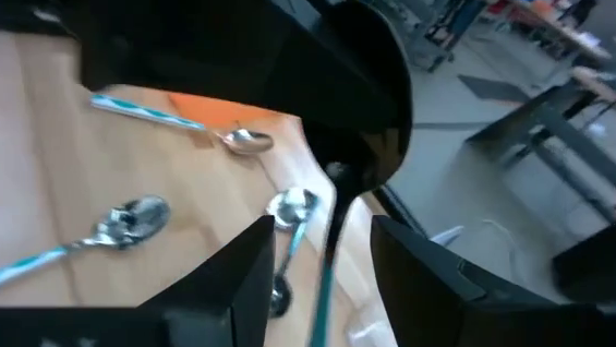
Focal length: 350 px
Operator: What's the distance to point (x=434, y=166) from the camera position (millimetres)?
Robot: 2403 mm.
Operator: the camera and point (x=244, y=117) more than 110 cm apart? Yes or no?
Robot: No.
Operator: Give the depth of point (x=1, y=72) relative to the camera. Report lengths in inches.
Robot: 13.7 in.
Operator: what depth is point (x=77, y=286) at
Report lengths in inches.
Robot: 10.0 in.
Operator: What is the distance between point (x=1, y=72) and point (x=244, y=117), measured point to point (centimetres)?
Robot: 25.7 cm.
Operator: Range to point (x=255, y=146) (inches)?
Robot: 16.5 in.
